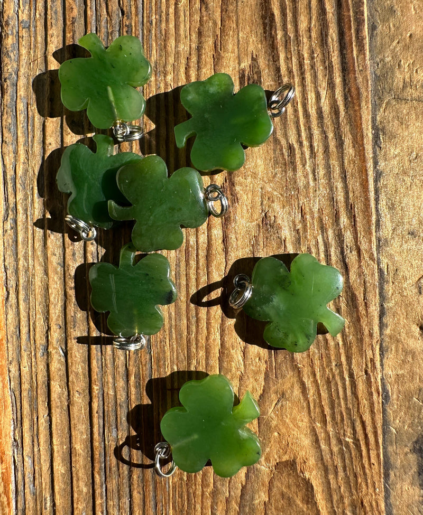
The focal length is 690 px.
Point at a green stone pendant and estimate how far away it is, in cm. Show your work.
Position in the image: (164, 203)
Opposite edges: (111, 200), (226, 206)
Span in the image = √((226 - 111)² + (206 - 200)²) = 115 px
Physical span ≈ 2.5 cm
Distance from the camera = focal length · physical span / span in the image = 690 · 2.5 / 115 = 15.0 cm
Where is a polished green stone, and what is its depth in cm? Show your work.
Position in the image: (212, 428)
Opposite edges: (182, 386), (239, 468)
Span in the image = √((239 - 182)² + (468 - 386)²) = 100 px
Physical span ≈ 2.2 cm
Distance from the camera = focal length · physical span / span in the image = 690 · 2.2 / 100 = 15.2 cm
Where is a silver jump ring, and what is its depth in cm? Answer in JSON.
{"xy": [163, 455], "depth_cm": 15.6}
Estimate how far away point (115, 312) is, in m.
0.155
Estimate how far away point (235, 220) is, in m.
0.157
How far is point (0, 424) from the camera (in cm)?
15.7
